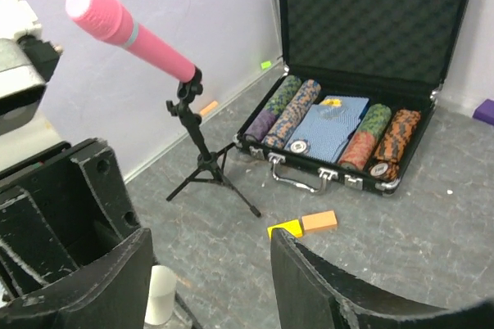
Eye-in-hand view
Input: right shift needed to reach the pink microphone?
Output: no
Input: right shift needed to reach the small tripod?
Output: no
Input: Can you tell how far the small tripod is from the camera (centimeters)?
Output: 51.1 cm
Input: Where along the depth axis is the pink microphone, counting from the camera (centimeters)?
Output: 34.2 cm
